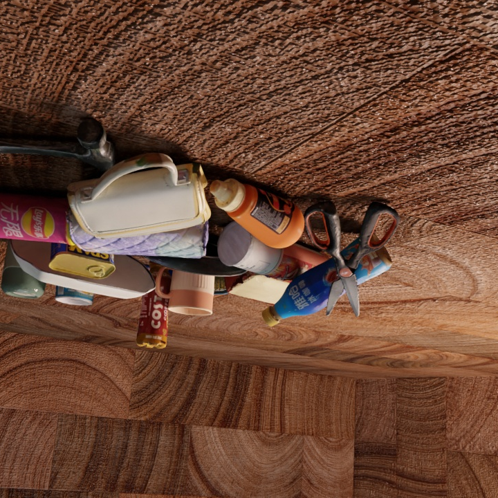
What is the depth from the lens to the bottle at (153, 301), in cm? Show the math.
Edges: (161, 266), (150, 348)
Real size across the view: about 16.0 cm
Size in pixels = sqrt((161 - 150)^2 + (348 - 266)^2) = 83 px
Focal length: about 630 px
Distance from the camera = focal length * real size / size in pixels = 630 * 16.0 / 83 = 121.4 cm
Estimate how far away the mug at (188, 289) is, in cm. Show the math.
Edges: (155, 290), (214, 290)
Real size across the view: about 11.1 cm
Size in pixels = 214 - 155 = 59 px
Distance from the camera = focal length * real size / size in pixels = 630 * 11.1 / 59 = 118.5 cm
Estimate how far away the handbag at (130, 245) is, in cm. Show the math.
Edges: (68, 229), (207, 241)
Real size across the view: about 20.2 cm
Size in pixels = sqrt((207 - 68)^2 + (241 - 229)^2) = 140 px
Distance from the camera = focal length * real size / size in pixels = 630 * 20.2 / 140 = 90.9 cm
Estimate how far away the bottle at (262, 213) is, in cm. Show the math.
Edges: (211, 181), (299, 238)
Real size across the view: about 13.6 cm
Size in pixels = sqrt((299 - 211)^2 + (238 - 181)^2) = 105 px
Distance from the camera = focal length * real size / size in pixels = 630 * 13.6 / 105 = 81.6 cm
